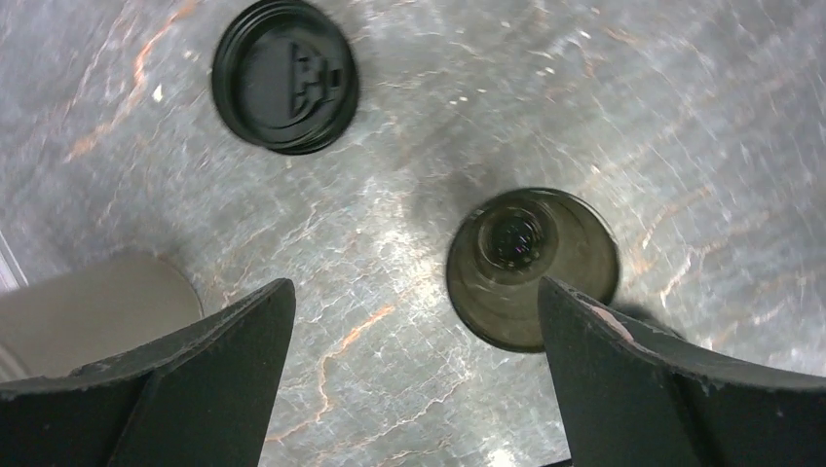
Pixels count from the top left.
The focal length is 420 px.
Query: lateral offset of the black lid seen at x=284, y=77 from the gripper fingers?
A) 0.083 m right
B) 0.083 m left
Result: B
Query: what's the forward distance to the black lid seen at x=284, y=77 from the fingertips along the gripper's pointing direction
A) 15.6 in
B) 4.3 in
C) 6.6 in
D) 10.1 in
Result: C
